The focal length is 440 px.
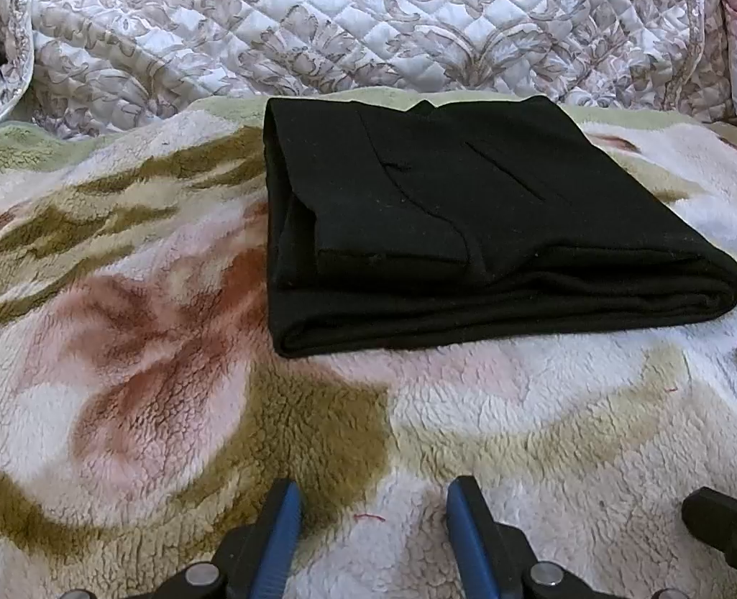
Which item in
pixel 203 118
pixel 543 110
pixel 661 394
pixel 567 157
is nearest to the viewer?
pixel 661 394

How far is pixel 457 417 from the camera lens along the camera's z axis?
0.131 meters

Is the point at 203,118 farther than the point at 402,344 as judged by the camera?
Yes

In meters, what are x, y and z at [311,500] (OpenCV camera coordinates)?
(-0.016, 0.055, 0.113)

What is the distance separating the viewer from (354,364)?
146 millimetres

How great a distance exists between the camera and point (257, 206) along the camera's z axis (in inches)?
9.80

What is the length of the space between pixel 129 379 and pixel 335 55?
1.155ft

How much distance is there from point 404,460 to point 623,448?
7.2cm

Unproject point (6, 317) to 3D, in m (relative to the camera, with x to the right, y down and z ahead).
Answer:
(-0.171, 0.000, 0.158)

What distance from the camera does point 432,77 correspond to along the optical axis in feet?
1.317

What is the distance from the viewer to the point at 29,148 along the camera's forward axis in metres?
0.306

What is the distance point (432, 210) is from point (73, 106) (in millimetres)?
428

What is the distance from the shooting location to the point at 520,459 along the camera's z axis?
120mm

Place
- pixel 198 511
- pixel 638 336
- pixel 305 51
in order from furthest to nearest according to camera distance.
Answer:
pixel 305 51, pixel 638 336, pixel 198 511

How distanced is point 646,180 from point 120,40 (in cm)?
46.6

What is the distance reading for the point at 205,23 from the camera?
0.349 meters

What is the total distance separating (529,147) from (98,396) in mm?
253

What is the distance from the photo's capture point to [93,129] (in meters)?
0.389

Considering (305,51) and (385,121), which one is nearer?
(385,121)

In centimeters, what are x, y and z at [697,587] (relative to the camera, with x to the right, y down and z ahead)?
(9.9, 7.9, 8.2)

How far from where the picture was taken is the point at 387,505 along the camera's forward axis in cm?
11.1

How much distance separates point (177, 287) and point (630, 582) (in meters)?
0.221

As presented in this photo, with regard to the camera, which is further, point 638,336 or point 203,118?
point 203,118
